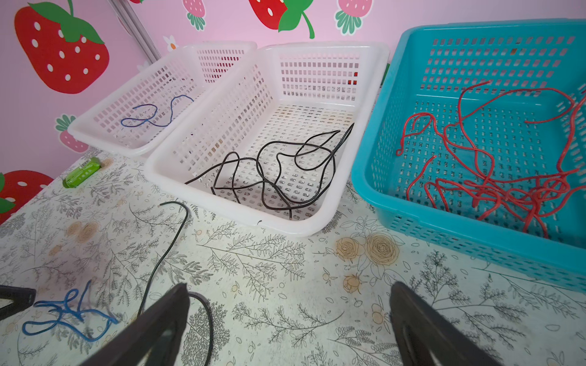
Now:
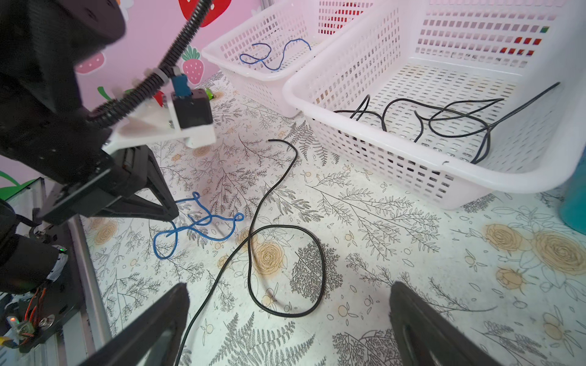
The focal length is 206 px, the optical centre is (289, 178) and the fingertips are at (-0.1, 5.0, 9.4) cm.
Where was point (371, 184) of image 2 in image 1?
[253, 228]
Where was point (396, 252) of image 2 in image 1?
[273, 289]
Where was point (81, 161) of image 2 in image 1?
out of view
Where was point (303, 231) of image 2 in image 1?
[193, 296]
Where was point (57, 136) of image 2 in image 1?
out of view
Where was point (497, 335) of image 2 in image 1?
[344, 337]
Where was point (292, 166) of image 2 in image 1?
[183, 227]
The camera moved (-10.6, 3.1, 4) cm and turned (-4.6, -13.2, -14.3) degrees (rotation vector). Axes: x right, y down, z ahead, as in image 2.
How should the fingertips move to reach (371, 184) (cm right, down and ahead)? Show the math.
Match in image 1: (253, 228)
Lens distortion: small
Without the rotation = (253, 228) rotated by (4.6, 13.2, 14.3) degrees = (292, 206)
Parallax in x = 292 - 371 = -79 px
Pixels from centre = 292 - 289 = 3 px
Depth = (focal length * move right - pixels from centre * move ahead) / parallax = (206 * (-10.6) - 3 * 4) / (-79) = (-2183.6 - 12) / (-79) = -2195.6 / (-79) = 27.8 cm
Right of the camera = (x - centre x) * depth / focal length = (371 - 289) * 27.8 / 206 = 11.1 cm
Down from the camera = (y - centre y) * depth / focal length = (184 - 178) * 27.8 / 206 = 0.8 cm
Offset = (right, down, depth) - fingertips = (11.1, 0.8, 27.8) - (-0.1, 5.0, 9.4) = (11.2, -4.2, 18.4) cm
Between the fingers? no
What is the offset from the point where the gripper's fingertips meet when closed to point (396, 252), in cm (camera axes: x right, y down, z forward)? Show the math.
Match in image 1: (273, 289)
Lens distortion: small
Without the rotation = (273, 289) rotated by (4.6, 13.2, 14.3) degrees = (296, 267)
Parallax in x = 296 - 396 = -100 px
Pixels from centre = 296 - 289 = 7 px
Depth = (focal length * move right - pixels from centre * move ahead) / parallax = (206 * (-10.6) - 7 * 4) / (-100) = (-2183.6 - 28) / (-100) = -2211.6 / (-100) = 22.1 cm
Right of the camera ≈ 11.5 cm
Down from the camera ≈ 7.5 cm
Offset = (right, down, depth) - fingertips = (11.5, 7.5, 22.1) - (-0.1, 5.0, 9.4) = (11.6, 2.5, 12.7) cm
Between the fingers? no
